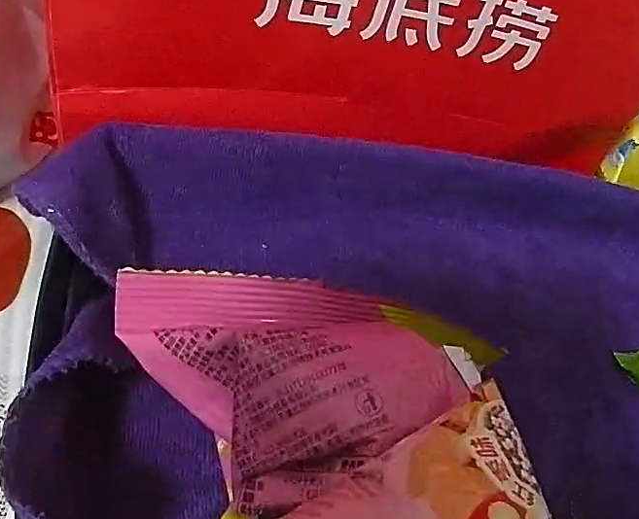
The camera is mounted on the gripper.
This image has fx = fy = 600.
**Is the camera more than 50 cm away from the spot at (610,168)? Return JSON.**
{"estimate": false}

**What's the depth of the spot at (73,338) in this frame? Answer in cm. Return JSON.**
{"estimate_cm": 14.3}

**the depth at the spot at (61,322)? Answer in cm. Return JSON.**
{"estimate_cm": 15.3}

